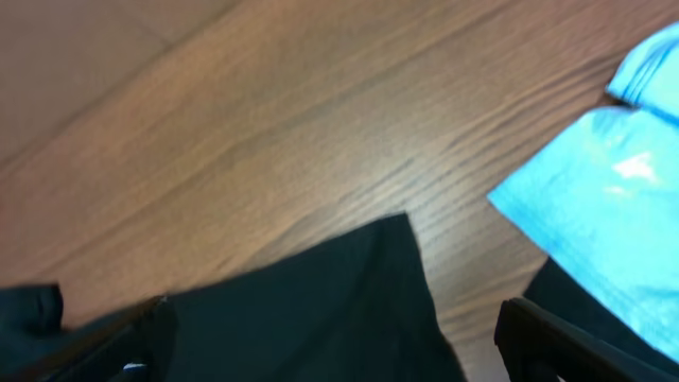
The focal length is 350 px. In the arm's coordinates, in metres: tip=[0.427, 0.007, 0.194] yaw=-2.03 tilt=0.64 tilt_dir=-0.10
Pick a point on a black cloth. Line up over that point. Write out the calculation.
Black cloth: at (324, 317)
Going straight down, the gripper lands at: (397, 270)
Gap right in the picture ≈ -0.063 m
Gap up in the picture ≈ -0.041 m
Picture right, in the arm's axes = (cos(yaw), sin(yaw)) = (cos(-2.03), sin(-2.03)) = (-0.443, -0.896)
Picture up, in the arm's axes = (-sin(yaw), cos(yaw)) = (0.896, -0.443)
Move = gap right × picture right + gap up × picture up = -0.063 × (-0.443, -0.896) + (-0.041) × (0.896, -0.443) = (-0.009, 0.075) m
New position = tip + move = (0.427, 0.007) + (-0.009, 0.075) = (0.418, 0.082) m
Length of the move = √((-0.009)² + 0.075²) = 0.076 m
Lined up already (within 0.02 m)? 0.076 ≥ 0.02, so no
